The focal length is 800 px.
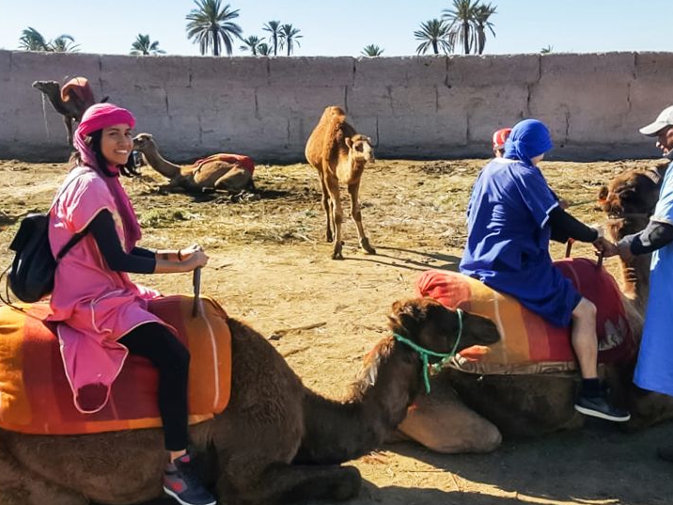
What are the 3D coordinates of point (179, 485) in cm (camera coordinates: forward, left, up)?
(421, 82, -122)

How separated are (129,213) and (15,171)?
1392cm

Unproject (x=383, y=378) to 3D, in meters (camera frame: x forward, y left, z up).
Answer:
(4.76, -0.28, -0.75)

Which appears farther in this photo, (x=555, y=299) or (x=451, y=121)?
(x=451, y=121)

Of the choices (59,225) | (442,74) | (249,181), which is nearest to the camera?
(59,225)

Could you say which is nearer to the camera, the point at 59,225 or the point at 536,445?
the point at 59,225

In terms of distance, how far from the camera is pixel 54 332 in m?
4.07

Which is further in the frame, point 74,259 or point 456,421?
point 456,421

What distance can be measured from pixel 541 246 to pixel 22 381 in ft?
10.5

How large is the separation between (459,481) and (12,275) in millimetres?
2807

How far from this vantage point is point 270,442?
430cm

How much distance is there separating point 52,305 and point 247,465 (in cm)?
131

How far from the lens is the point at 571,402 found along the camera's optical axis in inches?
211

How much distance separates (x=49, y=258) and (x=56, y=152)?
52.8 feet

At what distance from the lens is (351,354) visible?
6.83 m

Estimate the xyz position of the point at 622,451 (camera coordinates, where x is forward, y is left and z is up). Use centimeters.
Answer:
(526, -188, -131)

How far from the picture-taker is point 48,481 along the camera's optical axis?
4.09 metres

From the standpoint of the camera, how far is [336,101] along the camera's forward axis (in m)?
18.7

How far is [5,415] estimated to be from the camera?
12.9 ft

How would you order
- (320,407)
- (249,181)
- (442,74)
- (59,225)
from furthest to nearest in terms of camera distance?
(442,74), (249,181), (320,407), (59,225)

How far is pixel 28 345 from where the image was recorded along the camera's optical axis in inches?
158

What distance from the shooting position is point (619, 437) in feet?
18.0

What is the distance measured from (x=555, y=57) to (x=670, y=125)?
45.5 feet
